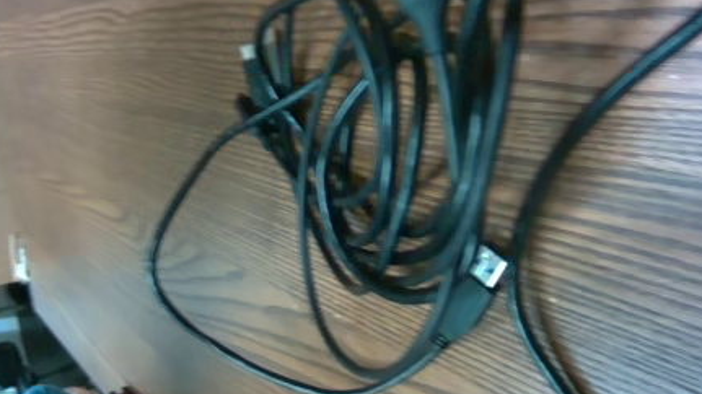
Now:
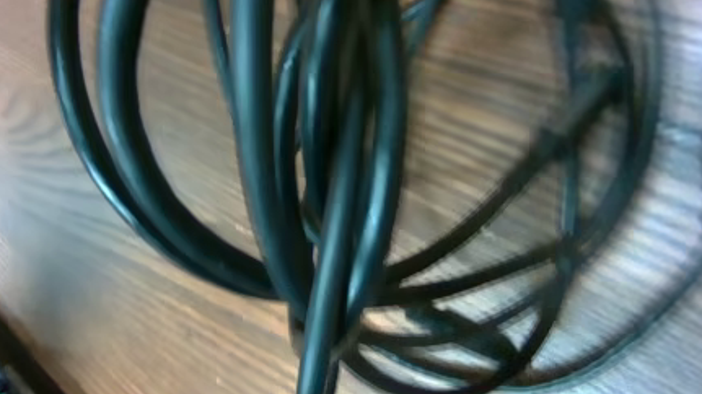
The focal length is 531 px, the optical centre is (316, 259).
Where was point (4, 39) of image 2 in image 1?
[131, 179]
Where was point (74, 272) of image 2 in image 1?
[205, 366]
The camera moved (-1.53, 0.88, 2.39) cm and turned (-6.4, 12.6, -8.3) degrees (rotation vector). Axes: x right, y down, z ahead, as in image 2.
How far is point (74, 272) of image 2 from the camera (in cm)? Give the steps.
Match in image 1: (205, 366)
Lens distortion: small
Corrected for the turn = (205, 366) rotated by (6.4, -12.6, 8.3) degrees = (67, 284)
Shift in y = 284 - 272 = 12 px
Pixels from centre = 284 - 259 = 25 px
Depth = (focal length · move down - pixels from centre · move ahead) / shift = (531 · 0.88 - 25 · 2.39) / 12 = (467.28 - 59.75) / 12 = 407.53 / 12 = 34.0 cm
